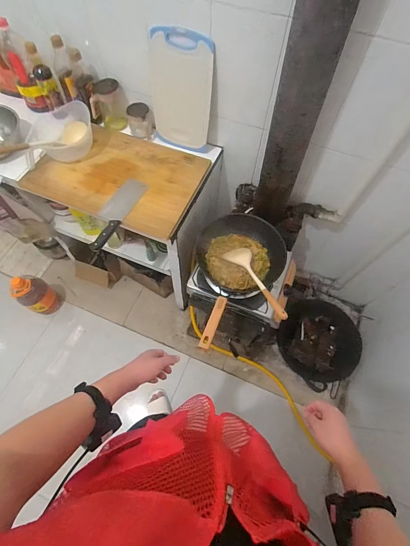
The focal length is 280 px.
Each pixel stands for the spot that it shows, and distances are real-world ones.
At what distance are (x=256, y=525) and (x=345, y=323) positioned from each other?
1.32 metres

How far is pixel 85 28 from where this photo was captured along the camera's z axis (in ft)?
2.99

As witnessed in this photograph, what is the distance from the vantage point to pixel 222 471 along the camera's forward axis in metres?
0.36

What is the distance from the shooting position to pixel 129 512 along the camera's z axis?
0.26 m

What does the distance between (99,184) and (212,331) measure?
621mm

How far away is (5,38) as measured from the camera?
100.2 centimetres

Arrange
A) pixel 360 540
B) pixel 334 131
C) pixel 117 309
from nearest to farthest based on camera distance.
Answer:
1. pixel 360 540
2. pixel 334 131
3. pixel 117 309

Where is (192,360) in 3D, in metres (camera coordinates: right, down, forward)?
(-0.067, 0.471, 1.495)

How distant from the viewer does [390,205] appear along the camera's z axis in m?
0.96

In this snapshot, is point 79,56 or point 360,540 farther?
point 79,56

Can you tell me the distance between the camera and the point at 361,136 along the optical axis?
81.7 cm

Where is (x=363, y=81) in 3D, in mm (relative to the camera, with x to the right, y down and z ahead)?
(413, -502, 727)

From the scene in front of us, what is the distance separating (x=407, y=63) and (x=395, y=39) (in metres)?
0.06

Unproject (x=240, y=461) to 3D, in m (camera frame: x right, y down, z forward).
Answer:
(0.057, 0.302, 0.445)

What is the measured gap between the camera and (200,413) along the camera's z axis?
1.689 feet

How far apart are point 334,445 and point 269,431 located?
1019 mm

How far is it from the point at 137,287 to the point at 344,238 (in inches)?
44.90

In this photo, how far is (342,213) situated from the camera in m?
1.05

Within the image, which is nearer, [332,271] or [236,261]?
[236,261]

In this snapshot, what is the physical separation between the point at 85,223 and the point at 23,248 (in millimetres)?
854

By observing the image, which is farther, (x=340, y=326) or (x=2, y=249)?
(x=2, y=249)

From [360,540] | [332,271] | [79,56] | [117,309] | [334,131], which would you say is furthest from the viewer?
[117,309]

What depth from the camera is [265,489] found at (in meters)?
0.40
